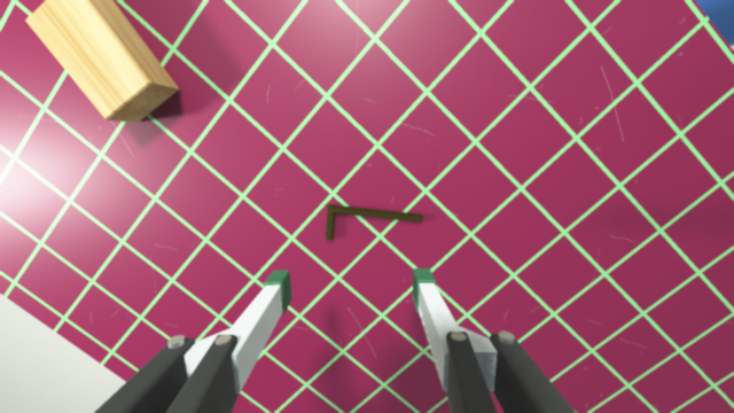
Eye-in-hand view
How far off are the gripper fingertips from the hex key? Measured from the fingertips, the hex key is 92 millimetres away.
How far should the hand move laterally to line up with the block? I need to move sideways to line up with the block, and the move is 167 millimetres to the left.
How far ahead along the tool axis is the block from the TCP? Along where the gripper points, the separation between its tips and the block is 68 millimetres.
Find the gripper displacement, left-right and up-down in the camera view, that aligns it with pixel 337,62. In its own frame, the gripper should go toward pixel 337,62 by 14 millimetres to the left and 131 millimetres up.
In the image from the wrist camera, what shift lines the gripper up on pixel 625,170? The gripper is lined up with pixel 625,170 once it moves 207 millimetres to the right and 52 millimetres up.
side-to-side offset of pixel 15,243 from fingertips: In the left-right direction, pixel 15,243 is displaced from the claw by 307 millimetres to the left.
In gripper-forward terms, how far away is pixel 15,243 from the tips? The fingertips would come level with pixel 15,243 after a forward move of 108 millimetres.
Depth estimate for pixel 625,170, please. Judging by eye, pixel 625,170 is 227 millimetres from the camera.
